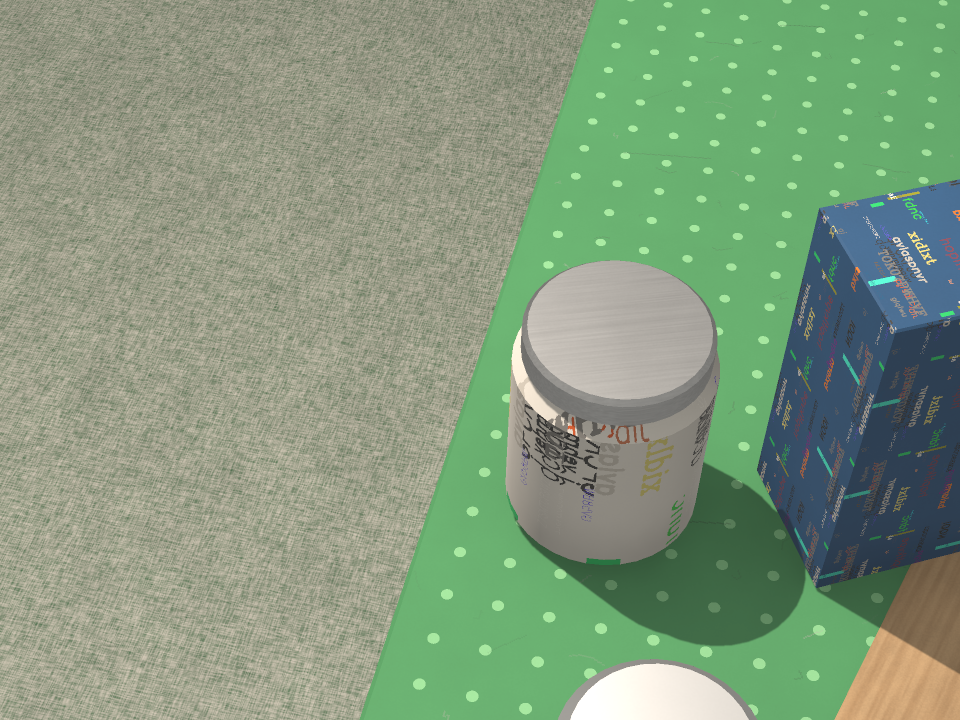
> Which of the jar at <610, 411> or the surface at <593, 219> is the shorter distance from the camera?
The jar at <610, 411>.
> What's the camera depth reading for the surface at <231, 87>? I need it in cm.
About 220.8 cm.
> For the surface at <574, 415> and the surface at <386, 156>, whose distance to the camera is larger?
The surface at <386, 156>.
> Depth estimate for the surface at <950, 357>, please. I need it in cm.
About 58.9 cm.
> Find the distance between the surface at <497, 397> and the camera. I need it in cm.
About 75.3 cm.
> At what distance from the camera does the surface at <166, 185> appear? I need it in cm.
About 208.6 cm.
